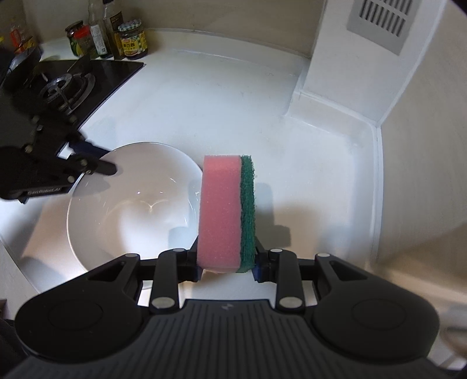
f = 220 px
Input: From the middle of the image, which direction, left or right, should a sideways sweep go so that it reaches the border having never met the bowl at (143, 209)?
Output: Right.
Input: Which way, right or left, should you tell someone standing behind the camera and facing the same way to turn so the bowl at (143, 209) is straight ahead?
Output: Left.
